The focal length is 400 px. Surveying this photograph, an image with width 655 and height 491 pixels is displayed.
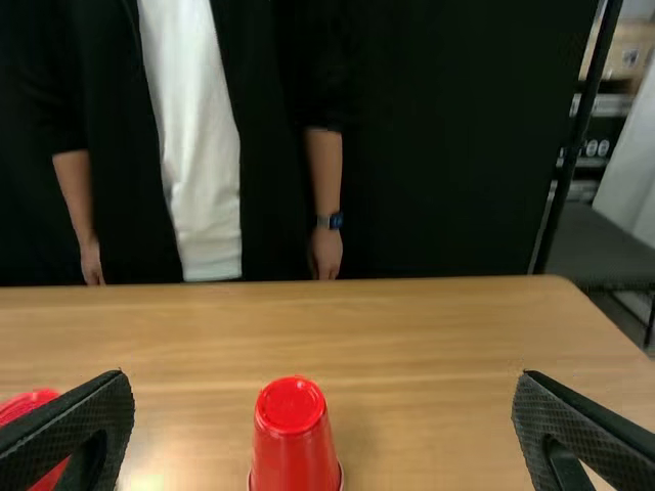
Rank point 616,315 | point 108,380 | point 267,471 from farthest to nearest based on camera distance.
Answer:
point 616,315, point 267,471, point 108,380

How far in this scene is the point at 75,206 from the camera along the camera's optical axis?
2.284 feet

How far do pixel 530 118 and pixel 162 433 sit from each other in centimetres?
89.0

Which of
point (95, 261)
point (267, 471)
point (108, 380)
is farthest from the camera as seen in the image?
point (95, 261)

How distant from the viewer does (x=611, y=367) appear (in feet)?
1.733

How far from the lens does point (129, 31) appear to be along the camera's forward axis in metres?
0.564

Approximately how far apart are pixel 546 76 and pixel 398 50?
0.317 meters

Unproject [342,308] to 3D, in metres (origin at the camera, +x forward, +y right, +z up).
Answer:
(0.651, 0.035, -0.100)

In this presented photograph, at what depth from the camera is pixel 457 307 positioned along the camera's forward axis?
0.649 metres

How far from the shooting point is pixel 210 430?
1.498 feet

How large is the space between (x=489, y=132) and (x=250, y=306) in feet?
2.035

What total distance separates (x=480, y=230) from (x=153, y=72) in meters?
0.771

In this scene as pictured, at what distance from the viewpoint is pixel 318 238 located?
0.765m

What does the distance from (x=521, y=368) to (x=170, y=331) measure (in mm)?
507

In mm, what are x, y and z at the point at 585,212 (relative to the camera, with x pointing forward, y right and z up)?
(1894, 1276, 169)

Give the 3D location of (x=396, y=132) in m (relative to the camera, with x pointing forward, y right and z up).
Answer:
(0.834, 0.159, 0.242)

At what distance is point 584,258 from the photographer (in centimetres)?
152.3

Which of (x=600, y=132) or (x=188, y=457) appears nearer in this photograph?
(x=188, y=457)

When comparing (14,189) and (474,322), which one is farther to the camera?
(14,189)

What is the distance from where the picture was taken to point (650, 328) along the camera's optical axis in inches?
60.06

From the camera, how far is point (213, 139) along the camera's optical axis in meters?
0.634

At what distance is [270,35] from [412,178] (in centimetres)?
43.5

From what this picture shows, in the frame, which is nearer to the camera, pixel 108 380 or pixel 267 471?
pixel 108 380
